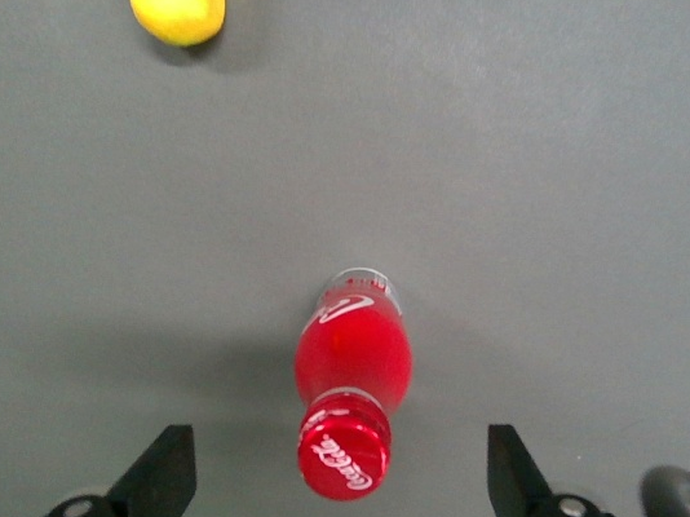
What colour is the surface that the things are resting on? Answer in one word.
Grey
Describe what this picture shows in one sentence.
A small bottle with a red cap and red label lies on a plain grey surface between two black gripper fingers, with a yellow lemon-like object partly visible at the top left.
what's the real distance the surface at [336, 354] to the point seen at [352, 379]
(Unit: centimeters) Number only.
2.0
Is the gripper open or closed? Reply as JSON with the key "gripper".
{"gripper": "open"}
